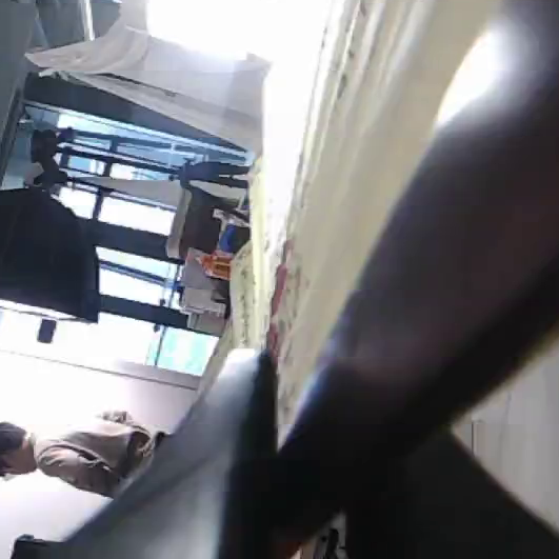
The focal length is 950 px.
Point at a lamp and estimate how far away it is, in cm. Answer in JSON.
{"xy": [11, 261], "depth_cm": 372.6}
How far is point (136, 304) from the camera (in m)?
4.337
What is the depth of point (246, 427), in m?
0.093
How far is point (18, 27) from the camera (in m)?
5.534
